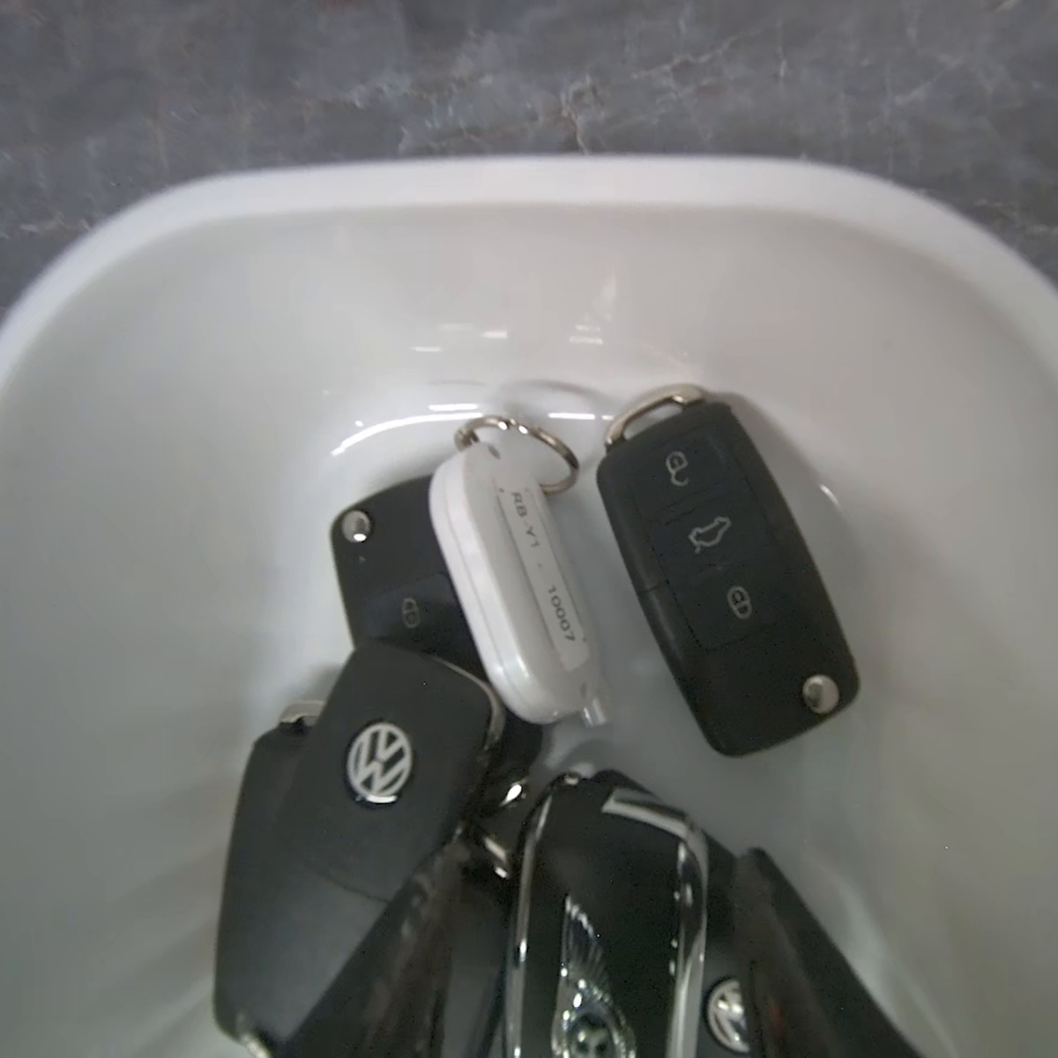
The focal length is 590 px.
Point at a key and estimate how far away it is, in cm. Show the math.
Location: (730, 577)
Edges: (646, 617), (805, 541)
Size in the image = sqrt((805 - 646)^2 + (617 - 541)^2) = 176 px
Physical size ≈ 3.4 cm
Depth = focal length * physical size / size in the image = 590 * 3.4 / 176 = 11.4 cm
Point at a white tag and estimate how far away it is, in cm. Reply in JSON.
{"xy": [509, 584], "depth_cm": 11.0}
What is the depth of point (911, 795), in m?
0.122
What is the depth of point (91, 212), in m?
0.165
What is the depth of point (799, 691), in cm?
11.3
